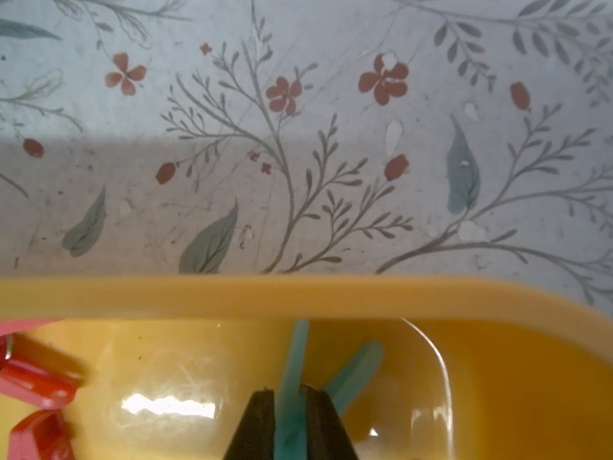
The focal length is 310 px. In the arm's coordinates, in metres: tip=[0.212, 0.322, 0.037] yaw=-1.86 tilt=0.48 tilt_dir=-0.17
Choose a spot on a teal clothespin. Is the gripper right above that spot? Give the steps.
Teal clothespin: at (293, 347)
Going straight down, the gripper lands at: (293, 392)
Offset right in the picture: about 0.000 m
Offset up in the picture: about 0.014 m
Picture right, in the arm's axes = (cos(yaw), sin(yaw)) = (cos(-1.86), sin(-1.86)) = (-0.285, -0.958)
Picture up, in the arm's axes = (-sin(yaw), cos(yaw)) = (0.958, -0.285)
Move = offset right * picture right + offset up * picture up = 0.000 * (-0.285, -0.958) + 0.014 * (0.958, -0.285) = (0.013, -0.004) m
Target = tip + move = (0.212, 0.322) + (0.013, -0.004) = (0.225, 0.318) m
Length of the move = sqrt(0.013^2 + (-0.004)^2) = 0.014 m
Lined up (within 0.02 m)? 0.014 < 0.02, so yes
